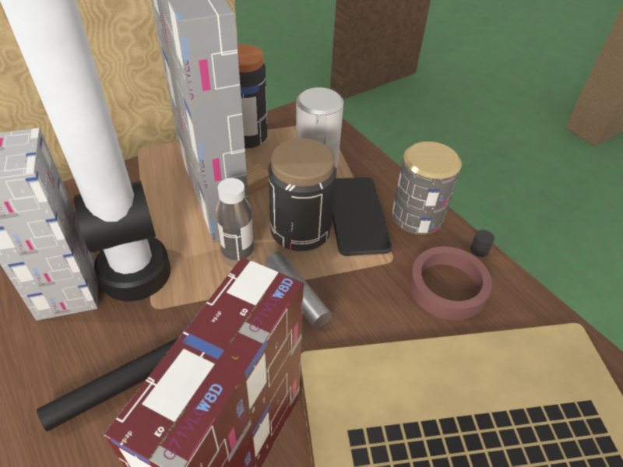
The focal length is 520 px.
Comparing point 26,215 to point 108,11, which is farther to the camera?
point 108,11

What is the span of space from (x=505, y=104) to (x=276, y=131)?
1.92m

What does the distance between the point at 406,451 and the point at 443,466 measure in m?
0.04

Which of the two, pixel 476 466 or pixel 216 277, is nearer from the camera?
pixel 476 466

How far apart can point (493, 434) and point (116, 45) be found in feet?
3.08

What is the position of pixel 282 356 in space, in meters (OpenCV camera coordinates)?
(-0.024, 0.101, 0.426)

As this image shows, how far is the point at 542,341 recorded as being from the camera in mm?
598

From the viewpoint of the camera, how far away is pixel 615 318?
5.405 feet

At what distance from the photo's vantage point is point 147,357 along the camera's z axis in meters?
0.55

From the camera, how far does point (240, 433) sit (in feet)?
1.29

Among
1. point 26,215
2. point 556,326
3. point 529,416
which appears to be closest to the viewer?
point 26,215

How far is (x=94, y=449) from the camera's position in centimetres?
51.0

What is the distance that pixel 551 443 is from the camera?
1.698 feet

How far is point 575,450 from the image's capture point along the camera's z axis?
0.51 m

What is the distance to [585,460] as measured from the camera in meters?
0.51

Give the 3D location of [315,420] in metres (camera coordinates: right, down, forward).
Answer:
(0.004, 0.189, 0.525)

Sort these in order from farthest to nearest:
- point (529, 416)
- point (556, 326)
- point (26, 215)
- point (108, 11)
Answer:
1. point (108, 11)
2. point (556, 326)
3. point (529, 416)
4. point (26, 215)

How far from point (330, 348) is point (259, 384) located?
0.20 m

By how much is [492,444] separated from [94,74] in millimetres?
503

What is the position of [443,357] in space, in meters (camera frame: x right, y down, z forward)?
(0.147, 0.139, 0.579)

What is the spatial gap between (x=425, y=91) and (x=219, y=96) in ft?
7.04

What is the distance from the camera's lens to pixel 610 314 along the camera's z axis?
1657 millimetres

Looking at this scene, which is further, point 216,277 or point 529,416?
point 216,277
